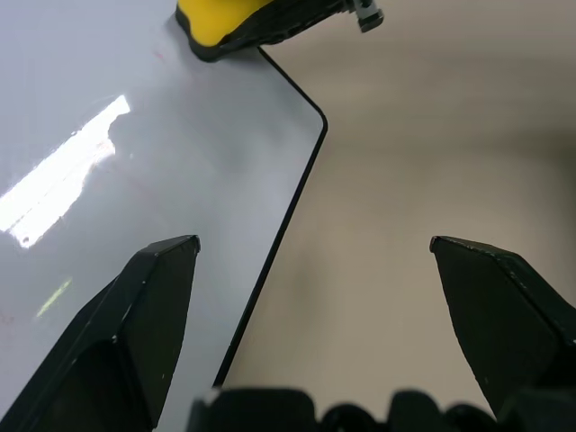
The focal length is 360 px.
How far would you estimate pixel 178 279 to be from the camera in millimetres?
83

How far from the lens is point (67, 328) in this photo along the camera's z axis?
6.2cm

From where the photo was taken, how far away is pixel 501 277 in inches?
2.84

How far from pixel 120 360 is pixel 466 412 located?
0.06 m

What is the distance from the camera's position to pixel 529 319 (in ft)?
0.21

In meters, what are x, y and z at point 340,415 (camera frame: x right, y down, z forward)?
(0.009, 0.035, 0.061)

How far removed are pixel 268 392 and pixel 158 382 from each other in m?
0.03

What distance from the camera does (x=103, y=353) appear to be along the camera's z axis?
0.06 metres

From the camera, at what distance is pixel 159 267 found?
0.07 metres

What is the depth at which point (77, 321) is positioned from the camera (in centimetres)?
6.2

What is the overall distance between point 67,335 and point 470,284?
8.5cm

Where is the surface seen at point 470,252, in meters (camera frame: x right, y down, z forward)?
(0.044, 0.008, 0.085)

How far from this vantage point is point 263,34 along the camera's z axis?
168 mm

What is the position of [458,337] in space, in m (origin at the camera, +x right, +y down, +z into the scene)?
(0.044, 0.031, 0.090)

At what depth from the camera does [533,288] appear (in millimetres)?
67
